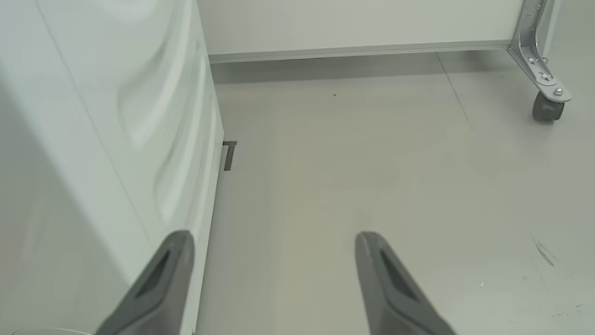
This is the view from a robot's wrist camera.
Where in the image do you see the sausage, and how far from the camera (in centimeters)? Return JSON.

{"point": null, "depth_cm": null}

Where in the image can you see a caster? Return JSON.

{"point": [548, 105]}

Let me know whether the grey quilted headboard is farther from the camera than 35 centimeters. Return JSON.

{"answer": null}

